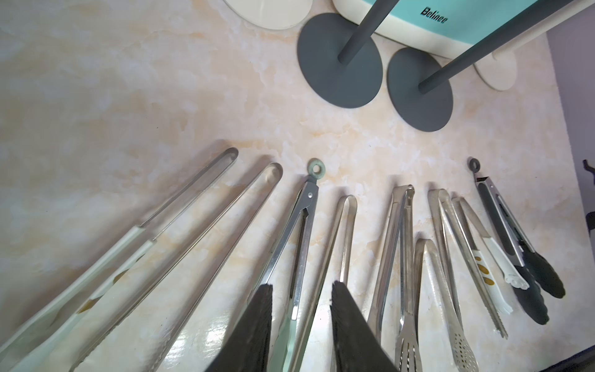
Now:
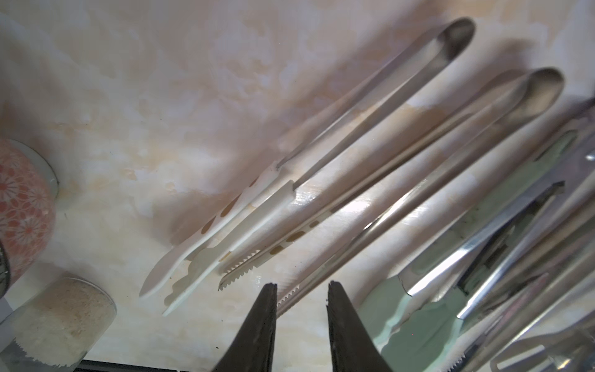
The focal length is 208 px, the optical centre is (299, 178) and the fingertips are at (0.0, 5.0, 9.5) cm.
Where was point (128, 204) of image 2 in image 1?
out of view
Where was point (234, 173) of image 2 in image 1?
[105, 242]
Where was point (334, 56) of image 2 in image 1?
[181, 165]
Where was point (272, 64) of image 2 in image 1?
[142, 171]
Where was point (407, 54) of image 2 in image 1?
[214, 161]
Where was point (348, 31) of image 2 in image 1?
[186, 154]
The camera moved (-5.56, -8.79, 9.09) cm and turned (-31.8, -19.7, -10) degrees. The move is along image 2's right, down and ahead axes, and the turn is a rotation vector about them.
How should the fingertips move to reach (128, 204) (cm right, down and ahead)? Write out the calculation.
In image 1: out of view, so can't triangulate
Depth by eye ~ 15.7 cm
Right of the camera = (x - centre x) * depth / focal length = (128 - 299) * 15.7 / 208 = -12.9 cm
Down from the camera = (y - centre y) * depth / focal length = (204 - 178) * 15.7 / 208 = 2.0 cm
From the fingertips = (right, down, depth) - fingertips = (-12.9, 2.0, 15.7) - (0.0, 5.0, 9.5) = (-12.9, -3.0, 6.2) cm
Between the fingers? no
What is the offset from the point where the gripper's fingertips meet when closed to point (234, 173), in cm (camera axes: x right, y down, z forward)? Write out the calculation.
In image 1: (105, 242)
Lens distortion: small
Corrected for the turn = (105, 242) rotated by (31.8, 19.7, 10) degrees = (210, 99)
Shift in y = 99 - 173 = -74 px
Pixels from centre = 99 - 178 = -79 px
Depth = (focal length * move down - pixels from centre * move ahead) / shift = (208 * (-8.79) - (-79) * 9.09) / (-74) = (-1828.32 - (-718.11)) / (-74) = -1110.21 / (-74) = 15.0 cm
Right of the camera = (x - centre x) * depth / focal length = (234 - 299) * 15.0 / 208 = -4.7 cm
Down from the camera = (y - centre y) * depth / focal length = (173 - 178) * 15.0 / 208 = -0.4 cm
From the fingertips = (right, down, depth) - fingertips = (-4.7, -0.4, 15.0) - (0.0, 5.0, 9.5) = (-4.7, -5.4, 5.5) cm
Between the fingers? no
